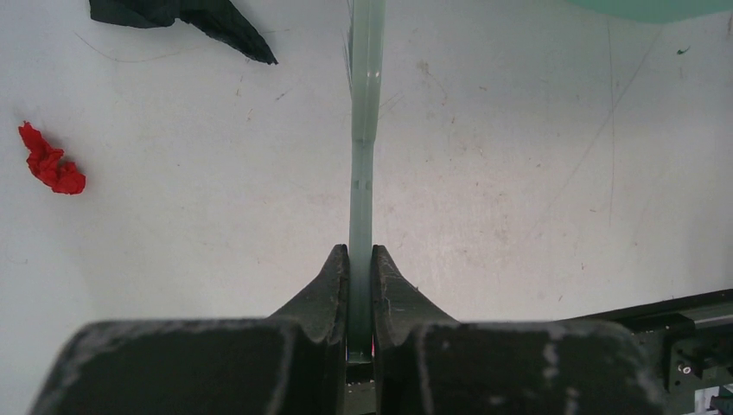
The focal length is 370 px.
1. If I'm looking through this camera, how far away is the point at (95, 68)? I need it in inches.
Roughly 11.5 in
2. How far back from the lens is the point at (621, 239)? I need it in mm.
Roughly 373 mm
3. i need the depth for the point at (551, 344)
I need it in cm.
Roughly 3.4 cm
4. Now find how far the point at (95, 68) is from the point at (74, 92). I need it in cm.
Roughly 2.6 cm
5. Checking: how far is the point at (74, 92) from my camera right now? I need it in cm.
Roughly 29.5 cm
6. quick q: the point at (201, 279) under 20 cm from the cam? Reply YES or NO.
NO
